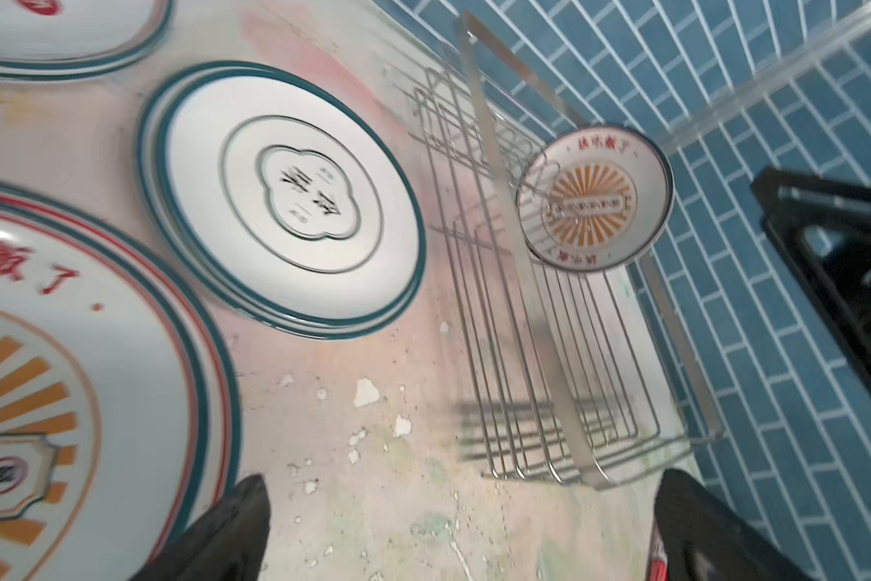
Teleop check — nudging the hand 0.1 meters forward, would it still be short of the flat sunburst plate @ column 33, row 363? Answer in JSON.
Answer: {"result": false}
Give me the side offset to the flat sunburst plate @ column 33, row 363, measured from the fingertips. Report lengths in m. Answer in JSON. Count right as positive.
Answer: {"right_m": -0.171}
